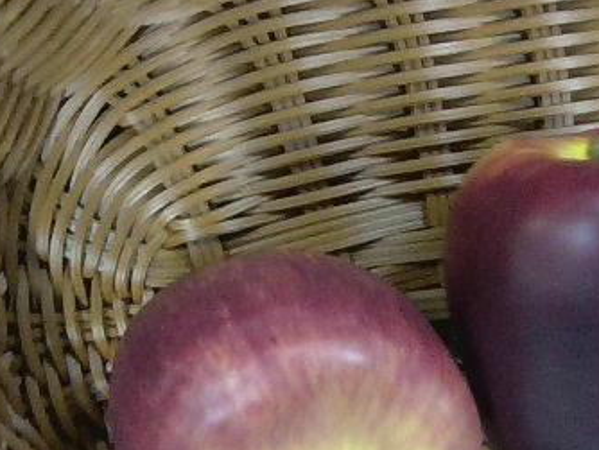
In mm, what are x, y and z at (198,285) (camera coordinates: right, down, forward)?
(-20, 12, 162)

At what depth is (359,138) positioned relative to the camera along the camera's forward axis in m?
0.202

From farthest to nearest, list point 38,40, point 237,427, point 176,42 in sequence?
point 176,42
point 38,40
point 237,427

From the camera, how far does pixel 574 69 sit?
0.208m

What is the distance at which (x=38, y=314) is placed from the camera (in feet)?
0.660

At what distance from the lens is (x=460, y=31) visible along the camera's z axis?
0.203 meters

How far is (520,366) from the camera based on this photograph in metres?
0.164

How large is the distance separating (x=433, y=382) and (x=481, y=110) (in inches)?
3.12

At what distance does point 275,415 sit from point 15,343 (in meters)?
0.087

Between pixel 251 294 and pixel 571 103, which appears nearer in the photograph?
pixel 251 294

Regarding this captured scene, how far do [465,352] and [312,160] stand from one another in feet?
0.192

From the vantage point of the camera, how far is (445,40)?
204 mm

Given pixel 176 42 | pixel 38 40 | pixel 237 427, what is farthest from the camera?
pixel 176 42

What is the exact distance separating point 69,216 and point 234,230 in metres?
0.039

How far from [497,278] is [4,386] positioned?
0.389ft

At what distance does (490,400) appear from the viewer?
0.173 meters

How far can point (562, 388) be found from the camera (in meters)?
0.160

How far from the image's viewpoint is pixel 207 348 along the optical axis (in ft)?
0.488

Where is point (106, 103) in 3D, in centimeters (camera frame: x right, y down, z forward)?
(-4.6, -2.9, 19.7)

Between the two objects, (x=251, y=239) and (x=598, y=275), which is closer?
(x=598, y=275)

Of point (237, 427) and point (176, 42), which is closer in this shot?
point (237, 427)

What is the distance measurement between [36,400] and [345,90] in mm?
106

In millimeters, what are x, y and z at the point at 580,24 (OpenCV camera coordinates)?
(70, -50, 208)
